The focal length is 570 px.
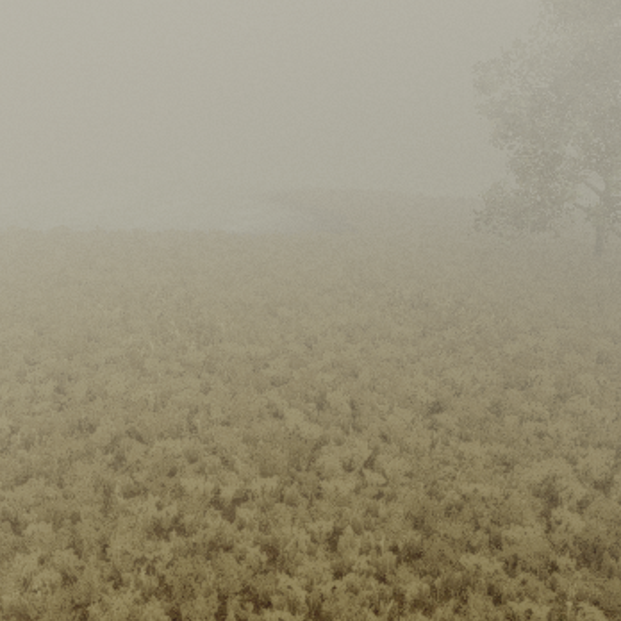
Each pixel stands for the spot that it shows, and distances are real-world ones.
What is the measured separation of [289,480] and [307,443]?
2.73 feet

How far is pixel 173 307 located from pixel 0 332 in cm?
490

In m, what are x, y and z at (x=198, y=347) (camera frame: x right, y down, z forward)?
(-3.24, 1.01, 16.22)

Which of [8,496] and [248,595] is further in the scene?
[8,496]

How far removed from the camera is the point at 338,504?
10686mm

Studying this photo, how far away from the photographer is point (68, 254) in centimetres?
2314

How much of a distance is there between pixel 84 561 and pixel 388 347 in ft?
34.3

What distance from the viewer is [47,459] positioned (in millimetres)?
10580

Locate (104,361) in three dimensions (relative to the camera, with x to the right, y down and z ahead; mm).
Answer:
(-5398, 1302, 14554)

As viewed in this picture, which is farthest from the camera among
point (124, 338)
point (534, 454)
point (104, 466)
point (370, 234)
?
point (370, 234)

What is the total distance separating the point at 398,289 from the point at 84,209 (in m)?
22.7

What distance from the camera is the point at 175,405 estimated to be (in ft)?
42.9

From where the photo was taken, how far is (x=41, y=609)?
24.8ft

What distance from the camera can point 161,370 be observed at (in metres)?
14.5

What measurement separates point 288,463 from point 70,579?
4453 millimetres

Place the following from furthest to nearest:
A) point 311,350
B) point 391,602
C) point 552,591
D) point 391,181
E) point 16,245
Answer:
point 391,181, point 16,245, point 311,350, point 552,591, point 391,602

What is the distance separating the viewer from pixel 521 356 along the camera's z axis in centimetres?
1798

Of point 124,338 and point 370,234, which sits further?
point 370,234

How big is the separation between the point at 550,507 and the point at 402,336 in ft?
23.5

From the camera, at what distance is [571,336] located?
19132mm
